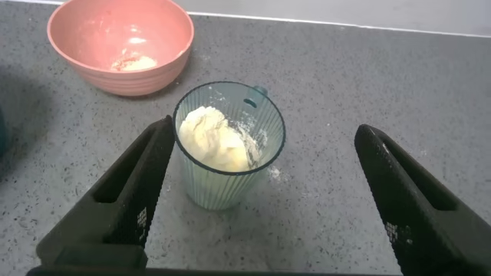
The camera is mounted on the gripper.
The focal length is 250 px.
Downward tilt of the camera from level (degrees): 55
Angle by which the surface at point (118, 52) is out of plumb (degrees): 62
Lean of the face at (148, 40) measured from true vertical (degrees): 41
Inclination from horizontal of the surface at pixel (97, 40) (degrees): 51
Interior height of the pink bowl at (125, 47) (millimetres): 65
